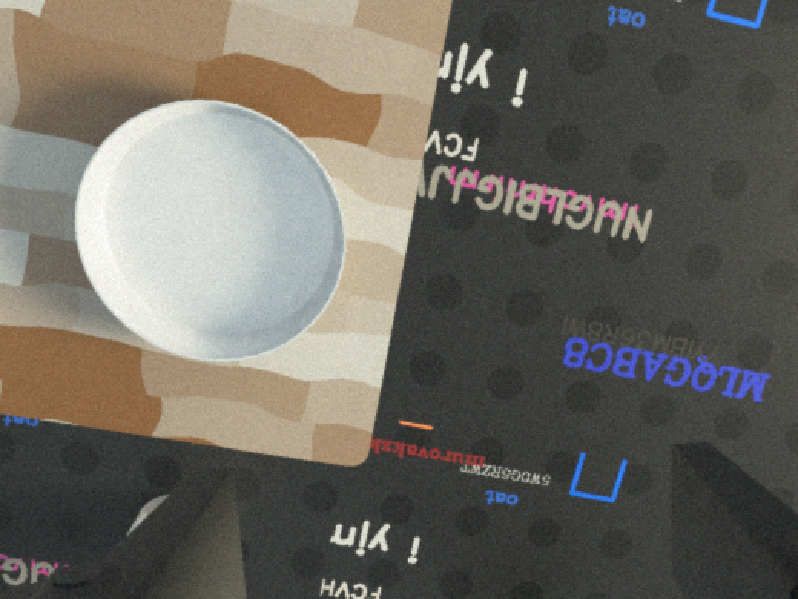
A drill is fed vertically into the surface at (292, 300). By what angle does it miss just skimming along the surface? 89 degrees
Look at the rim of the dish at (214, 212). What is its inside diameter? 12.4 cm
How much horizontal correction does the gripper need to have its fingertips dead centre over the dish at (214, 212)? 10.5 cm
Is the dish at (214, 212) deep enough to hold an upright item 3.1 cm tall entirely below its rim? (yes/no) no
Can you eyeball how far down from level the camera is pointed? 73 degrees
